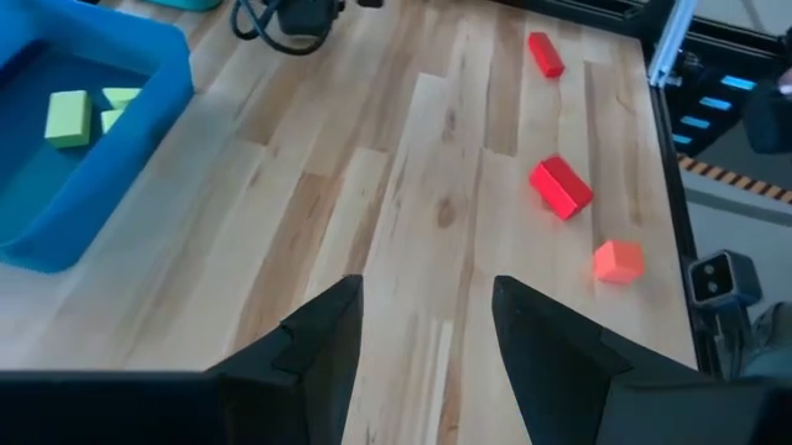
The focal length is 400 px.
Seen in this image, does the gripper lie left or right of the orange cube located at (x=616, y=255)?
left
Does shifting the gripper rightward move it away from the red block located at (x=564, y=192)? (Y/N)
N
